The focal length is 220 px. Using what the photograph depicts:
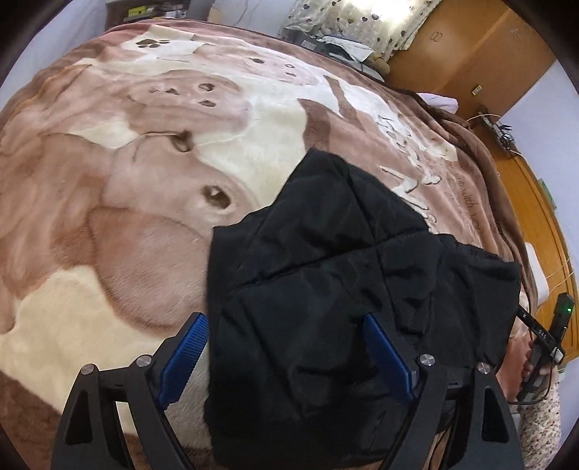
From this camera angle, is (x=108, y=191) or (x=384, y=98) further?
(x=384, y=98)

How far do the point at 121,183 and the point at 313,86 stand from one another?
1.860 feet

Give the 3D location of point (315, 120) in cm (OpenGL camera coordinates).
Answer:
(5.7, 26.8, -39.7)

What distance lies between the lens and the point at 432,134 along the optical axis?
2.398 feet

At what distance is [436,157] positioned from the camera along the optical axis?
2.162 ft

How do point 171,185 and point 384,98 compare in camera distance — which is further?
point 384,98

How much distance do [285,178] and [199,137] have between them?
0.141 m

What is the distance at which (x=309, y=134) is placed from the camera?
0.376 metres

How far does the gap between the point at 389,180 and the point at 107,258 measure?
0.503 metres

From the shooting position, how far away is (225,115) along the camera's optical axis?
0.309 metres

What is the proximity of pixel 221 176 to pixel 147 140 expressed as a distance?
0.421 feet

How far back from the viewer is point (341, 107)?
501 mm

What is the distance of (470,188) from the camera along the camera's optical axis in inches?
22.47

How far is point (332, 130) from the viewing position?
406 mm

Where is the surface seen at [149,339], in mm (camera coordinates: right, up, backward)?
(-125, -80, -162)

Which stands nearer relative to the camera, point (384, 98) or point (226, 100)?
point (226, 100)

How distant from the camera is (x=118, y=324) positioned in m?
0.154
